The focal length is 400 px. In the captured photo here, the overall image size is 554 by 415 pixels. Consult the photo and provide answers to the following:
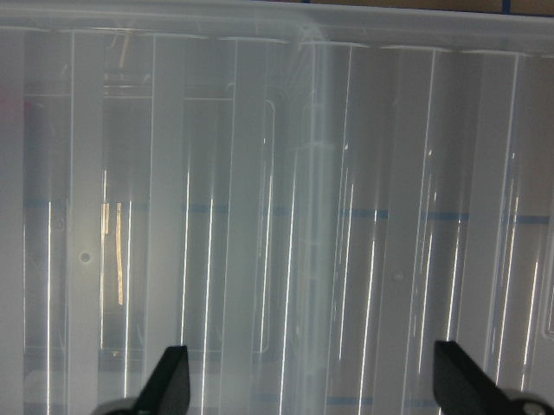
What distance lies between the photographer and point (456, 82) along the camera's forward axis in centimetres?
47.5

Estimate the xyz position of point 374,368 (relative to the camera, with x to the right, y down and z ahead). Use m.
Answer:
(0.116, 0.206, 0.502)

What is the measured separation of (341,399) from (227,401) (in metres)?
0.144

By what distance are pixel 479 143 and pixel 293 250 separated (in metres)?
0.260

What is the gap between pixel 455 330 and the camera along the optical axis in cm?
50.0

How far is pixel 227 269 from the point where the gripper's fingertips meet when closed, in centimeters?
33.7

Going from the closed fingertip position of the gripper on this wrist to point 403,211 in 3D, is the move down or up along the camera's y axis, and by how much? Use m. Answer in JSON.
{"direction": "up", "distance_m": 0.052}

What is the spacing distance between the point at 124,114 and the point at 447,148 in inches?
15.26

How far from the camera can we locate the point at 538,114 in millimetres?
479

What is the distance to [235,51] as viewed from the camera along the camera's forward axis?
466 mm

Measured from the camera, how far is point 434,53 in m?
0.471

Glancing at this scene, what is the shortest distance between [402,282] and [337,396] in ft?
0.546

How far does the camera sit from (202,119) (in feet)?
1.552

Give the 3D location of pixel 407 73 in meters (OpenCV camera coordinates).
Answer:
(0.148, -0.155, 0.473)

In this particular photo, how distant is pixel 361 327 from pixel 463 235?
16.9 cm

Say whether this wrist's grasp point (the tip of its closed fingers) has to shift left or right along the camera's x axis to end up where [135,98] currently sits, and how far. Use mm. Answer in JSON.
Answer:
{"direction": "left", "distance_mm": 183}

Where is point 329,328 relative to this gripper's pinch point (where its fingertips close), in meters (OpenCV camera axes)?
(0.048, 0.095, 0.338)

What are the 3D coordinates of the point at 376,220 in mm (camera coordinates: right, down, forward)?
(114, 19, 487)

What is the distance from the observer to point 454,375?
128 millimetres

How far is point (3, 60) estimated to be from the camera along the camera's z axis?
463 millimetres

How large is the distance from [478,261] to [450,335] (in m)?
0.100

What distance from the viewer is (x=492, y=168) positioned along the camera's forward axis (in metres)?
0.484
